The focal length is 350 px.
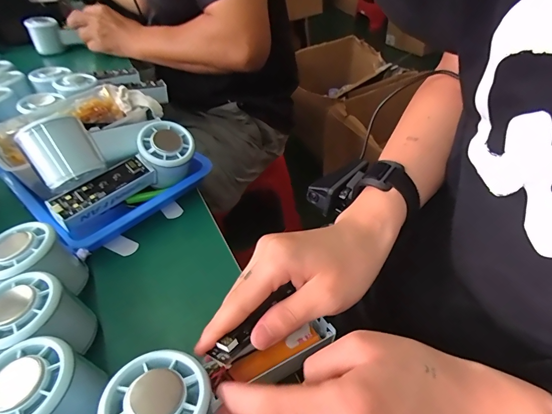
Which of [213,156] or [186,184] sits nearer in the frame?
[186,184]

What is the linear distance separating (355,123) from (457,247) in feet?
3.017

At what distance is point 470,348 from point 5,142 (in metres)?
0.478

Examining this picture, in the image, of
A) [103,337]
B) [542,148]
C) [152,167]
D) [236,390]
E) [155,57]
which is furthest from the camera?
[155,57]

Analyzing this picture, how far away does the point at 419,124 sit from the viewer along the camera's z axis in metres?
0.338

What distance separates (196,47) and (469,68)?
48.4cm

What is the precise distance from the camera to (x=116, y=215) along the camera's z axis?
38.5 centimetres

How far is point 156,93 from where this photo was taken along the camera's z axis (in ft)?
1.885

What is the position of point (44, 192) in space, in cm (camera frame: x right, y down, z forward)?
(-25.3, -1.5, 39.1)

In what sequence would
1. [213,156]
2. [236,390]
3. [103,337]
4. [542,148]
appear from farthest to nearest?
[213,156], [103,337], [542,148], [236,390]

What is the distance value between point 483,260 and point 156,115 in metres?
0.385

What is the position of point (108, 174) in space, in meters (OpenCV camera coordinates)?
(-0.169, -0.032, 0.359)

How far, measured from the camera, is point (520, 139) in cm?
22.6

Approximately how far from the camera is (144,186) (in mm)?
388

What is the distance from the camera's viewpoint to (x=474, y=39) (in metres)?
0.243

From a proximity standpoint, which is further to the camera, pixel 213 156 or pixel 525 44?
pixel 213 156

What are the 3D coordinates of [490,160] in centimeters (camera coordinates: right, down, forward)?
(16.2, -3.5, 26.0)

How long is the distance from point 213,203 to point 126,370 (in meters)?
0.610

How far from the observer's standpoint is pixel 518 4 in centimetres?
19.7

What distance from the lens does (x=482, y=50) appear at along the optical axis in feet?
0.789

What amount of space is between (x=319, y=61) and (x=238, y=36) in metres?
1.330

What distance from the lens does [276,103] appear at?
839 mm

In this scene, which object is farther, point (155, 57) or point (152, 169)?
point (155, 57)
